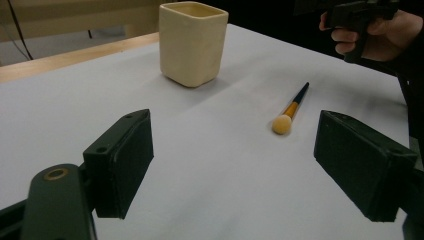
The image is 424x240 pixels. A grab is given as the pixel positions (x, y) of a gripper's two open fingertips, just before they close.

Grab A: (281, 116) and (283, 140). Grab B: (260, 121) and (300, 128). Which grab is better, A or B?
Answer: B

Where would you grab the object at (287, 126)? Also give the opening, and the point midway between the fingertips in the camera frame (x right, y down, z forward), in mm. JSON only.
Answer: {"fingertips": [[265, 120], [297, 133]], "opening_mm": 45, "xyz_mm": [95, 11, 294]}

